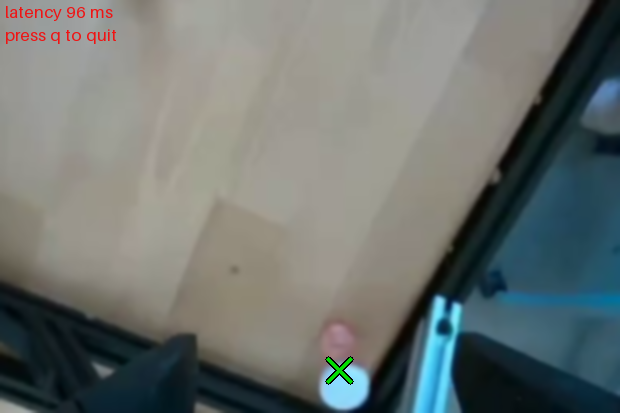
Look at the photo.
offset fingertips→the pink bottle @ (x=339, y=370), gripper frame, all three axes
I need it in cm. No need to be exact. right by 3 centimeters; down by 10 centimeters; forward by 16 centimeters
